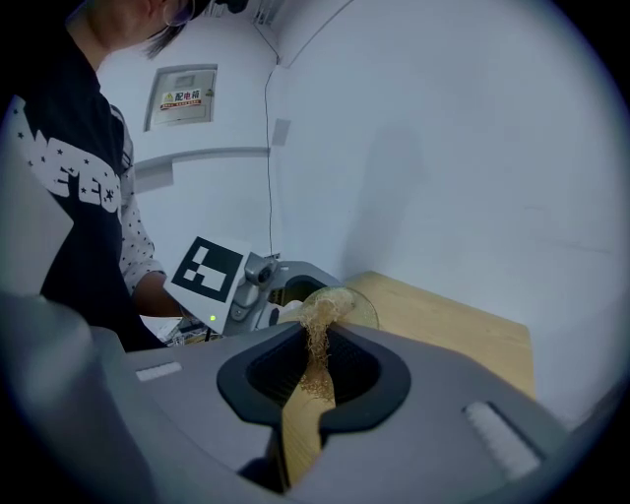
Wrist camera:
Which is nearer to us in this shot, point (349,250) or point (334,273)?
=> point (349,250)
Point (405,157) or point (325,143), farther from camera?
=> point (325,143)
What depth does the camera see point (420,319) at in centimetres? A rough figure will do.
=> 31 cm
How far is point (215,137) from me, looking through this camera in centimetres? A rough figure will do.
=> 71 cm
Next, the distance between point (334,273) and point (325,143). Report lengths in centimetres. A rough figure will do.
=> 66 cm
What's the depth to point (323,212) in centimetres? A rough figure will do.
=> 75 cm
